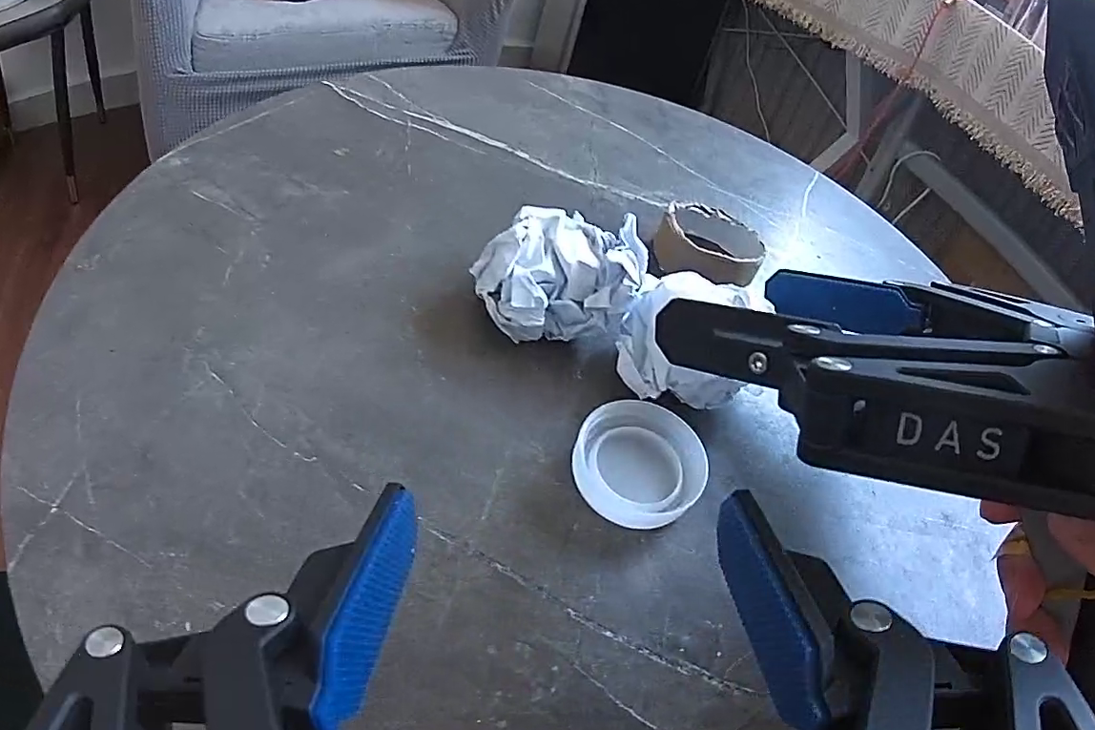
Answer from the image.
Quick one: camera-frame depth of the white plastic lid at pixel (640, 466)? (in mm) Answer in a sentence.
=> The distance between the lens and the white plastic lid at pixel (640, 466) is 175 millimeters.
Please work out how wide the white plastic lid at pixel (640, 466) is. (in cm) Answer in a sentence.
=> A gripper closing on the white plastic lid at pixel (640, 466) needs an opening of about 4.1 centimeters.
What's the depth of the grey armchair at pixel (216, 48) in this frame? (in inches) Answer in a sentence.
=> The camera sees the grey armchair at pixel (216, 48) at a depth of 28.9 inches.
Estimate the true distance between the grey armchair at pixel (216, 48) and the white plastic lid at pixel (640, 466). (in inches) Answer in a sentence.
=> The actual distance between the grey armchair at pixel (216, 48) and the white plastic lid at pixel (640, 466) is close to 37.8 inches.
